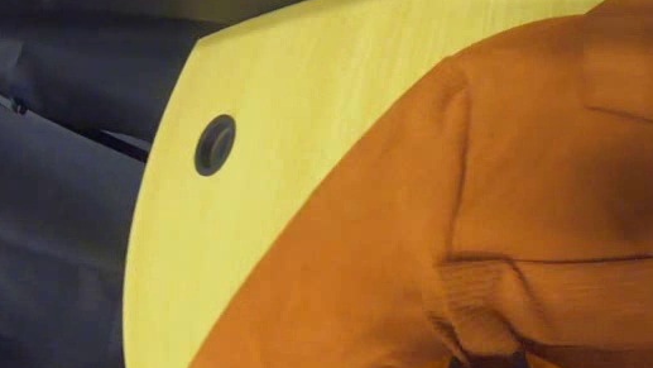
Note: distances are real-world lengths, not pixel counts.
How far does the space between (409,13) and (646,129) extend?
17.6 cm

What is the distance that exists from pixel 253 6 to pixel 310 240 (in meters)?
0.256

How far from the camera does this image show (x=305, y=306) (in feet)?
0.708

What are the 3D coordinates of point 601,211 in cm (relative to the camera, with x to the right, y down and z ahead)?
(10.3, 1.3, 12.8)

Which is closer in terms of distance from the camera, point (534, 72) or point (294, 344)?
point (534, 72)

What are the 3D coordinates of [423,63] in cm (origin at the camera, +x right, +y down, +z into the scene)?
(5.3, -7.9, 22.1)

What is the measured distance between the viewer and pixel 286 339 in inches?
8.56

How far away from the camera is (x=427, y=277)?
16.8 cm

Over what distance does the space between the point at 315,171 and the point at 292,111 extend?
62 millimetres

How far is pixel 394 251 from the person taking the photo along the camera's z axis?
0.186 metres

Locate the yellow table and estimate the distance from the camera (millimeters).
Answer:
(281,81), 309 millimeters

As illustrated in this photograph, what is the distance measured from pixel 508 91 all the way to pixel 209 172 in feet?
0.823

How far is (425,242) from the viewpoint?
17.5cm

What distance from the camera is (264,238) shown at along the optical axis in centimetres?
26.3

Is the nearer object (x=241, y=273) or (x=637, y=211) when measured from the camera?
(x=637, y=211)

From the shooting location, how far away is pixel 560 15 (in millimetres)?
173

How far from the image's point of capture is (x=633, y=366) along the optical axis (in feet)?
0.321

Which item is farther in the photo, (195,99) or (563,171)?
(195,99)
